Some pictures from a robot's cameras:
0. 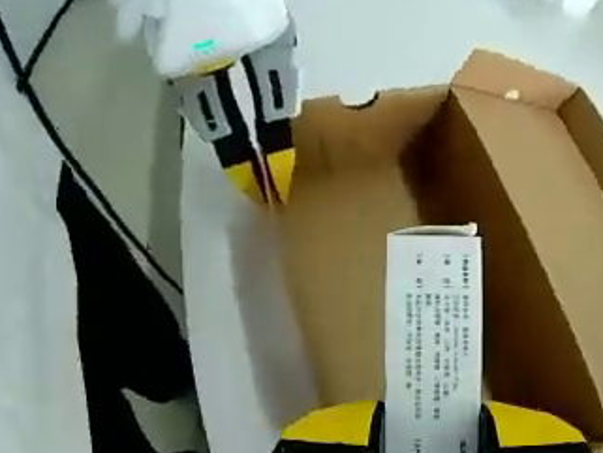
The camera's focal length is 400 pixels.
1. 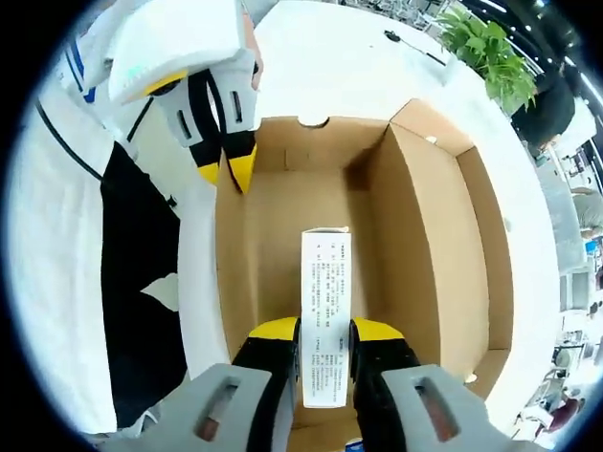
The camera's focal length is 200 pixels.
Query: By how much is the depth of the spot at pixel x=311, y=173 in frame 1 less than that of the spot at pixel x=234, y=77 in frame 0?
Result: 18 centimetres
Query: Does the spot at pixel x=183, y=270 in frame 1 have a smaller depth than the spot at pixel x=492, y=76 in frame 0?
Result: yes
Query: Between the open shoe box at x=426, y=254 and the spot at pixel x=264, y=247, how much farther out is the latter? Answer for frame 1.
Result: around 8 centimetres
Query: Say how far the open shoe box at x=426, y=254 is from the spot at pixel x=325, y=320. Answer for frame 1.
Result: around 10 centimetres
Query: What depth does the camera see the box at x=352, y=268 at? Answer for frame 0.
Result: around 31 centimetres
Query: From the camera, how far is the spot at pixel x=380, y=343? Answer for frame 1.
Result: around 7 centimetres
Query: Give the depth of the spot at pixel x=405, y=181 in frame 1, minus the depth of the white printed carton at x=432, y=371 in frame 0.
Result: 6 centimetres
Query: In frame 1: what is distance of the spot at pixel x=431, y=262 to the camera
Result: around 13 centimetres
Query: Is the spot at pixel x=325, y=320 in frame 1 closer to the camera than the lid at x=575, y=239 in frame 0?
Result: yes
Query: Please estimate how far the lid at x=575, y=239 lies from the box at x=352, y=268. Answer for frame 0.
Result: around 18 centimetres
